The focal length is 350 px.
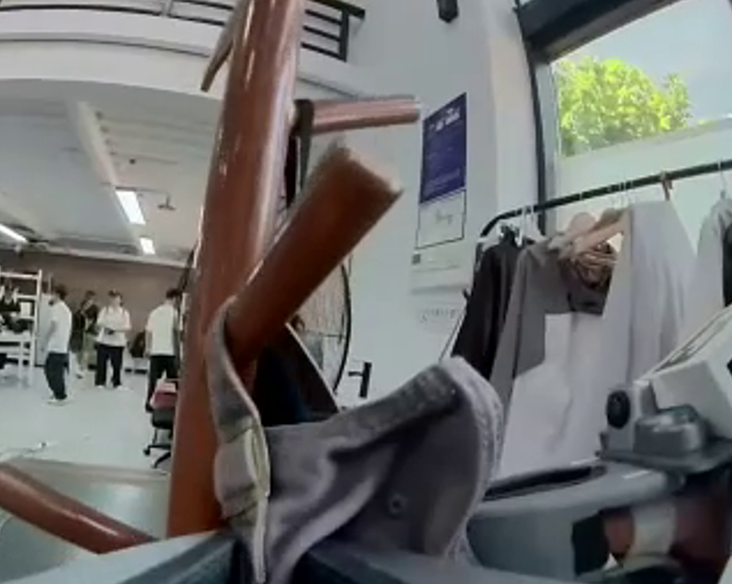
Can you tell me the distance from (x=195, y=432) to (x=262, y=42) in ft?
0.595

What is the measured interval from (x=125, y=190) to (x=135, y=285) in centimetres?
257.3

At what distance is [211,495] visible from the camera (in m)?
0.118

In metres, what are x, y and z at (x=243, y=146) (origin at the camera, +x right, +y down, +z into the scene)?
(-0.048, -0.063, 0.140)

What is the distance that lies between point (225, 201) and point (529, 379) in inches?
34.06

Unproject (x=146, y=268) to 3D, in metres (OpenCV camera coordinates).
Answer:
(-3.467, -0.506, 4.940)

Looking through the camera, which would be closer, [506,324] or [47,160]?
[506,324]

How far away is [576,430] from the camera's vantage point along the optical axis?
31.45 inches

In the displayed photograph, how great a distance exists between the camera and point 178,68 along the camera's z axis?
1750mm

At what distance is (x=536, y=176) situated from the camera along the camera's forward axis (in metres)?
1.447

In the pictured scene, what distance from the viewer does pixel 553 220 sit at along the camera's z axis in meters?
1.398

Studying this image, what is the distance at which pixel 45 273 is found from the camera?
4201 millimetres

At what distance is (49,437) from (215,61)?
3.589m

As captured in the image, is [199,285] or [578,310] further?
[578,310]

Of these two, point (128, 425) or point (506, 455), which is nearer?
point (506, 455)

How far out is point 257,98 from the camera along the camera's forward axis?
5.71 inches

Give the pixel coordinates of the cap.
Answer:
[368, 474]

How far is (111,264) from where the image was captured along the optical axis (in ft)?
15.627
